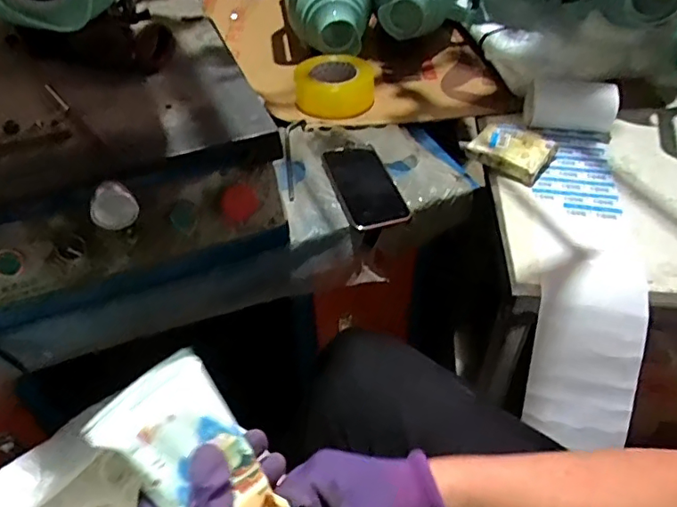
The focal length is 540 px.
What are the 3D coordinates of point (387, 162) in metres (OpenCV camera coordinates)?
(0.069, -0.130, 0.774)

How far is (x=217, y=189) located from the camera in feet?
2.023

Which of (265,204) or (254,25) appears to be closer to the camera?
(265,204)

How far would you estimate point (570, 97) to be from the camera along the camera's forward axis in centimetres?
75.3

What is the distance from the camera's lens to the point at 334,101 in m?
0.864

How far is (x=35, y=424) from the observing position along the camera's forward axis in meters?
0.718

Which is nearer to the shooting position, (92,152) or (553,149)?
(92,152)

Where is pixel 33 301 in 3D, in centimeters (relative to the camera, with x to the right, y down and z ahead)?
(-32.4, 5.2, 57.6)

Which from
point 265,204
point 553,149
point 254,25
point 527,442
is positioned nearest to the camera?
point 527,442

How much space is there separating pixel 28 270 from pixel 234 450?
34.9cm

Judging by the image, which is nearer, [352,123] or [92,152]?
[92,152]

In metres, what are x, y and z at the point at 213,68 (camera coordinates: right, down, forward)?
(-0.153, -0.226, 0.663)

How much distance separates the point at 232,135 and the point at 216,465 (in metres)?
0.338

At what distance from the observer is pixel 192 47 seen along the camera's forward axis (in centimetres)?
69.2

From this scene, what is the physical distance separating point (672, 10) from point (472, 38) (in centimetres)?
31.9

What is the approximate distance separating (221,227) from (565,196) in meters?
0.437

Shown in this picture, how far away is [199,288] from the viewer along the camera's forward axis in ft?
2.146

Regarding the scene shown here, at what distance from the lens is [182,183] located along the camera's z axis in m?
0.598

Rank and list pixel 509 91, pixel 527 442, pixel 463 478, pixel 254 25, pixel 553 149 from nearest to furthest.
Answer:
pixel 463 478, pixel 527 442, pixel 553 149, pixel 509 91, pixel 254 25

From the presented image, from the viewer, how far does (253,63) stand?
3.320ft

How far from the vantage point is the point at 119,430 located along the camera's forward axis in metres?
0.312

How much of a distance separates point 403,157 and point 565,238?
9.86 inches

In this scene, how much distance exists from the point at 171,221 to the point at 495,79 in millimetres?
584
